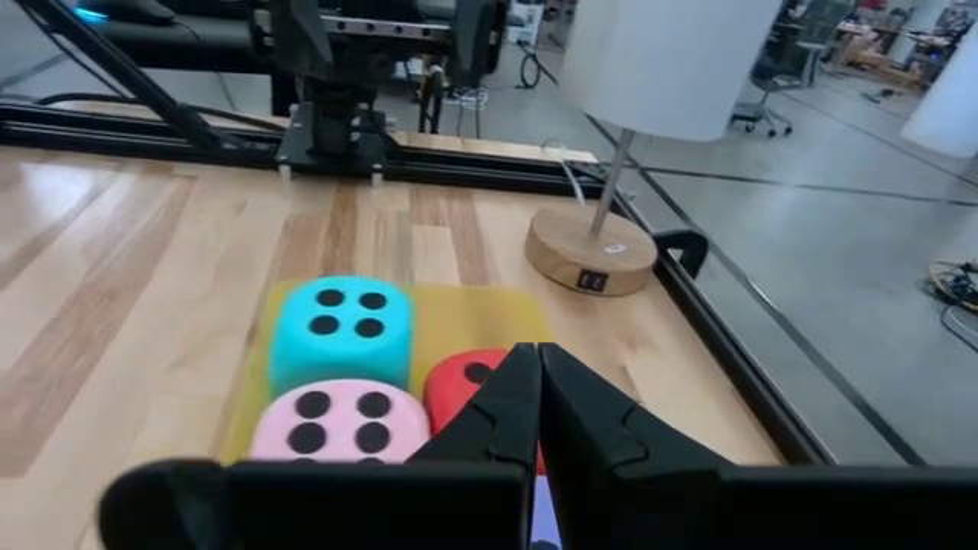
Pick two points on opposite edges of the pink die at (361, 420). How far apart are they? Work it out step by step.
True size ≈ 7.8 cm
Opposite edges: (261, 418), (427, 422)
Size in pixels = √((427 - 261)² + (422 - 418)²) = 166 px
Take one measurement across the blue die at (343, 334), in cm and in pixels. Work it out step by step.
True size ≈ 7.6 cm
Opposite edges: (273, 339), (411, 331)
Size in pixels = √((411 - 273)² + (339 - 331)²) = 138 px
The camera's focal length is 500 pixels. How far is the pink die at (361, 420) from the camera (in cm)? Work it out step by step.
Distance = focal length × true size / size in pixels = 500 × 7.8 / 166 = 23.5 cm
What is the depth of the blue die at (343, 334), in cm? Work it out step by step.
Distance = focal length × true size / size in pixels = 500 × 7.6 / 138 = 27.5 cm
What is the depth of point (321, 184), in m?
0.592
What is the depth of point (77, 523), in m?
0.253
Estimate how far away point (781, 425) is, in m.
0.381
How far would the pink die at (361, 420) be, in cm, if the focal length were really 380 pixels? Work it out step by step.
Distance = focal length × true size / size in pixels = 380 × 7.8 / 166 = 17.9 cm
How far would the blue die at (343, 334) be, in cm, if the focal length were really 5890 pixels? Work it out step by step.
Distance = focal length × true size / size in pixels = 5890 × 7.6 / 138 = 324.4 cm
